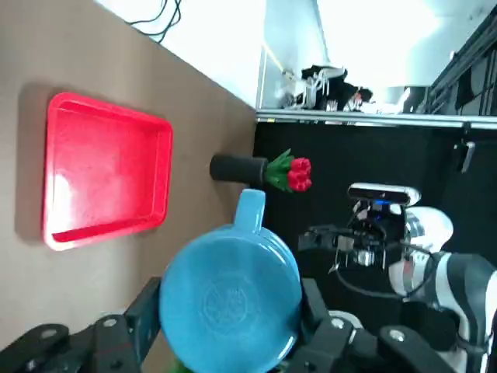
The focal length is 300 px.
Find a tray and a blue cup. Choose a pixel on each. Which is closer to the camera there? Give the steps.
Tray: at (109, 151), depth ≈ 61.7 cm
Blue cup: at (231, 291), depth ≈ 12.5 cm
Depths: 12.5 < 61.7
Answer: blue cup
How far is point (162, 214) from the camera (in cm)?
77.0
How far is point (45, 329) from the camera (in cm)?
9.7
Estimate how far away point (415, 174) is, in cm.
120.1
